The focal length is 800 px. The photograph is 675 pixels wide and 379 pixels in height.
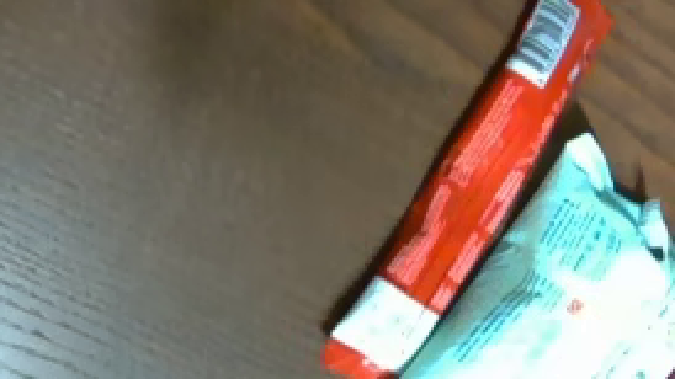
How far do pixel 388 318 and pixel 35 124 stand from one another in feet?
0.426

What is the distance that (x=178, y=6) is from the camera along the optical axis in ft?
0.823

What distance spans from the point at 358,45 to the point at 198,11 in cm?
5.4

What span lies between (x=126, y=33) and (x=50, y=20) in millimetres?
24

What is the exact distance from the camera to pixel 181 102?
0.835ft

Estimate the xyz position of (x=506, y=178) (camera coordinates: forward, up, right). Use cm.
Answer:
(27.3, 0.4, 5.6)

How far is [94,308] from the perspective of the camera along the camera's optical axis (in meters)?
0.256

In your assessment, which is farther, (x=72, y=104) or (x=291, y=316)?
(x=291, y=316)

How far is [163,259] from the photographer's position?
0.259 meters

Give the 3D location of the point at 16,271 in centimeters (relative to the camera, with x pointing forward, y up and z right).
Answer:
(24.8, -2.6, -10.2)

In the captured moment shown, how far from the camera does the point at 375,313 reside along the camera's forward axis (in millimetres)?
269

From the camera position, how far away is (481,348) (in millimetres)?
265

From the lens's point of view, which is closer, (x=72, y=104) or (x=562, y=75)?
(x=72, y=104)

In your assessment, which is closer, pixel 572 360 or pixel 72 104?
pixel 72 104

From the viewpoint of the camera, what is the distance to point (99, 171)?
25.1cm

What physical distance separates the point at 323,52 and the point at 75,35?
80 millimetres

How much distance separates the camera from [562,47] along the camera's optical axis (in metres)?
0.271

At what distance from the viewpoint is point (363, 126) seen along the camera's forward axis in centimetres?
27.0

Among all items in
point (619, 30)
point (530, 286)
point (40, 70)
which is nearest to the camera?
point (40, 70)

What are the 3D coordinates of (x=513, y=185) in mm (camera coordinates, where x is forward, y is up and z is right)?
(274, 2, 59)

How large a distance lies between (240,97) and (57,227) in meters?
0.071

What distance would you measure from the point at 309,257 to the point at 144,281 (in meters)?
0.055

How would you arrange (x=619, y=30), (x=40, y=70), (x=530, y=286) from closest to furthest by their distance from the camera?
(x=40, y=70), (x=530, y=286), (x=619, y=30)
